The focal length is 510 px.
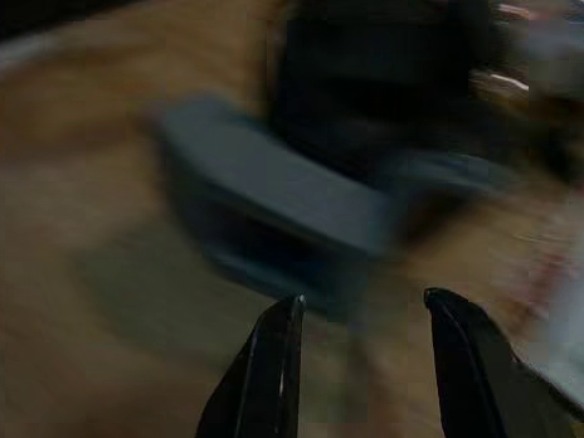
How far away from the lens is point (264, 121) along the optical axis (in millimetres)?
185

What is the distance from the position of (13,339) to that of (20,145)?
4.55 inches

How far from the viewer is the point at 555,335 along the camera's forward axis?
162mm

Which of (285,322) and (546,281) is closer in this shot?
(285,322)

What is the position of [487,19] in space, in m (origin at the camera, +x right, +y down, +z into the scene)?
(0.064, -0.065, 0.166)

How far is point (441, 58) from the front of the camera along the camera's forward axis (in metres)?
0.164

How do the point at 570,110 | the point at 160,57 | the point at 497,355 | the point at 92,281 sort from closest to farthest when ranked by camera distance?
the point at 497,355, the point at 92,281, the point at 570,110, the point at 160,57

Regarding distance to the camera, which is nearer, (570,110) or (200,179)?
(200,179)

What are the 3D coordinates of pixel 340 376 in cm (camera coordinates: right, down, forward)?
(1.6, 5.2, 16.6)

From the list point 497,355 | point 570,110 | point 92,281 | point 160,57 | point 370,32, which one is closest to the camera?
point 497,355

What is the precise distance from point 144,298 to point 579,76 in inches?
8.12

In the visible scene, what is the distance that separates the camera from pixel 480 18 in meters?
0.165

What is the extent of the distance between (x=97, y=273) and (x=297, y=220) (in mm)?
89

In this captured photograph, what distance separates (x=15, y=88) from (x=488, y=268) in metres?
0.267

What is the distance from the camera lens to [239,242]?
190 millimetres

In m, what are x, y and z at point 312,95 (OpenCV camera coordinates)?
(0.007, -0.041, 0.172)

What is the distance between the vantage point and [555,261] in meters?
0.198

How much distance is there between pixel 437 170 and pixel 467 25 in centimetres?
4.9

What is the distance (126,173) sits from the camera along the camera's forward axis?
0.793 ft

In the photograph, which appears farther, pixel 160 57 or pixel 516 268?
pixel 160 57

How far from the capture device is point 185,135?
0.182 m

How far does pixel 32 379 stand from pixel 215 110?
0.356ft

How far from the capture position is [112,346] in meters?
0.175
